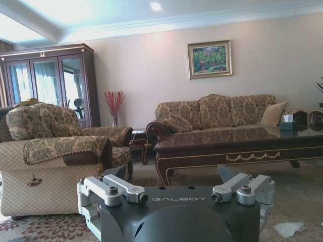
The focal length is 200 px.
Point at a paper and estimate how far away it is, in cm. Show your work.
Location: (288, 229)
Edges: (275, 230), (304, 229)
Size in the image = √((304 - 275)² + (230 - 229)²) = 29 px
Real size ≈ 17.1 cm
Distance = focal length × real size / size in the image = 200 × 17.1 / 29 = 117.9 cm
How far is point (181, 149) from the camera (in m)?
1.666
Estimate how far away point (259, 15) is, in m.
3.487
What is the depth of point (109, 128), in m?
2.368
